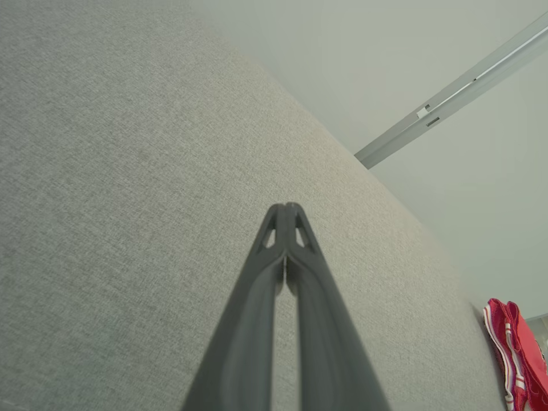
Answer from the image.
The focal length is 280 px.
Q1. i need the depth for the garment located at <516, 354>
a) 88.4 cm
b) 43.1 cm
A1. b

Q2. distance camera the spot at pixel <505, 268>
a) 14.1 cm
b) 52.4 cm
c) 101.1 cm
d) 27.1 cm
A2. c

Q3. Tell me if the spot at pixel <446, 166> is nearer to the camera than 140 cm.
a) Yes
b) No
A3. a

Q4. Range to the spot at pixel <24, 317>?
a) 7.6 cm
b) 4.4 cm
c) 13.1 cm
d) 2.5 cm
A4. c

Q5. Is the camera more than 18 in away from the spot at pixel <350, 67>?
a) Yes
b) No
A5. a

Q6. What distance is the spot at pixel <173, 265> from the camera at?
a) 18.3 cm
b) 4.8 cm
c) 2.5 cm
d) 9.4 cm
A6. a

